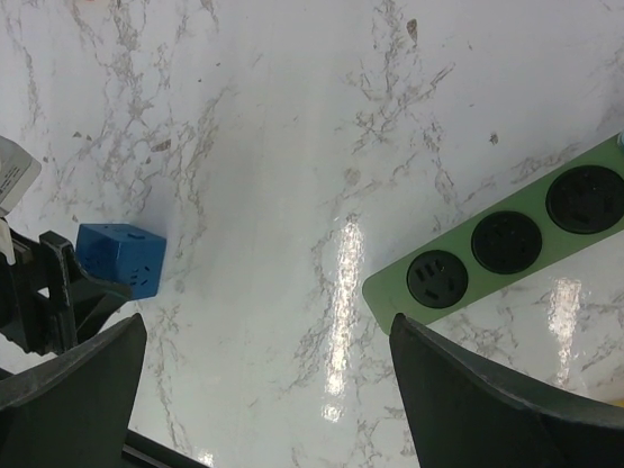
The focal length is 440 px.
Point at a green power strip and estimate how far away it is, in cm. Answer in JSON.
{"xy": [388, 294], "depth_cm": 29.3}
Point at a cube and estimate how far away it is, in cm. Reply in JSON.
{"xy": [118, 253], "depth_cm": 38.5}
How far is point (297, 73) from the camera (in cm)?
34.4
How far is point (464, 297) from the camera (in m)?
0.269
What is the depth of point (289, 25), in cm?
34.5
